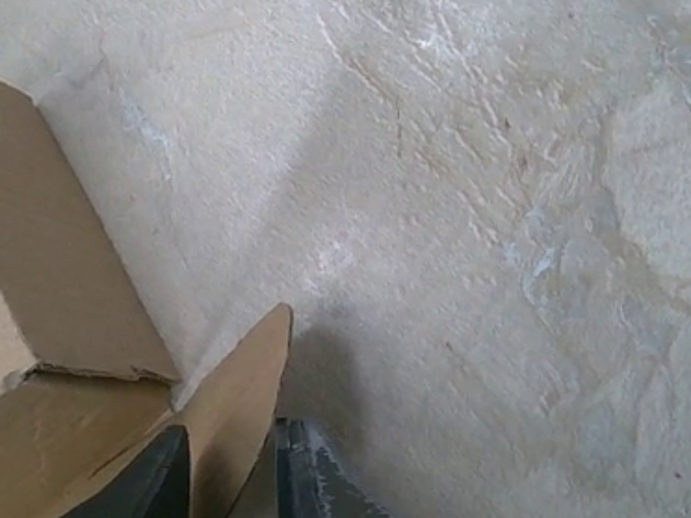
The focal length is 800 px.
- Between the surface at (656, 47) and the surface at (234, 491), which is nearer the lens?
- the surface at (234, 491)
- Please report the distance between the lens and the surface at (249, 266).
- 17.9 centimeters
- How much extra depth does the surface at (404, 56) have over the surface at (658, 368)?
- 3.0 centimeters
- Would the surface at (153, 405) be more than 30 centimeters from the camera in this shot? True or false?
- false
